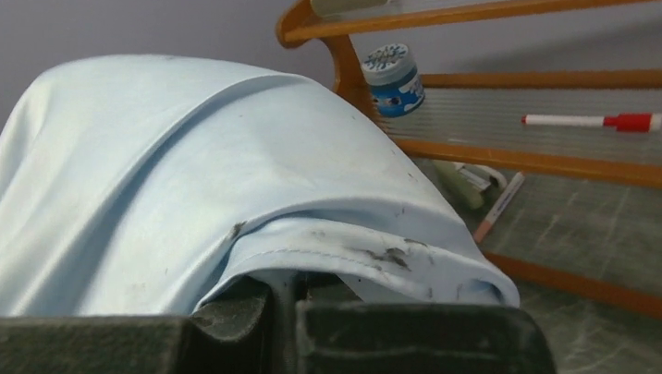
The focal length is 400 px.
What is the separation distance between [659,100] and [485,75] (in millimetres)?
173

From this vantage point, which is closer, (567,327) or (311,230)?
(311,230)

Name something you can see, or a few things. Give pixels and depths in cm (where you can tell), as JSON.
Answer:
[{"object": "blue-lidded jar", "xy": [392, 78], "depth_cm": 48.6}, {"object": "red-capped marker", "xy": [594, 121], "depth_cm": 38.6}, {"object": "pillowcase", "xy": [165, 163]}]

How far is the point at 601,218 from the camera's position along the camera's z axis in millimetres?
487

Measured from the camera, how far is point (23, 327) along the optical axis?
0.103 ft

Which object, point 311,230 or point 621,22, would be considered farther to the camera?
point 621,22

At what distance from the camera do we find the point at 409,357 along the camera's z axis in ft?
0.101

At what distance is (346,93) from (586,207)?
1.140ft

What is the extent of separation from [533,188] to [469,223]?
3.81 inches

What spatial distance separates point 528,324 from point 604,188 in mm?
576

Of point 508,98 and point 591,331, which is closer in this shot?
point 591,331

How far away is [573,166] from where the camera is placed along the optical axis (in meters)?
0.366

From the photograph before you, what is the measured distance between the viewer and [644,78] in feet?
1.313

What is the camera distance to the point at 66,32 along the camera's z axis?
556 mm

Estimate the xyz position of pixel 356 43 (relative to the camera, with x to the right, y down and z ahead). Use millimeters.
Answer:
(36, -212, 601)

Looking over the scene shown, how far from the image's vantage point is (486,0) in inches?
14.18

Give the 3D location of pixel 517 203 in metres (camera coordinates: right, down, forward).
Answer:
(0.248, 0.022, 0.545)

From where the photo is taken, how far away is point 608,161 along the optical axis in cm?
36.6
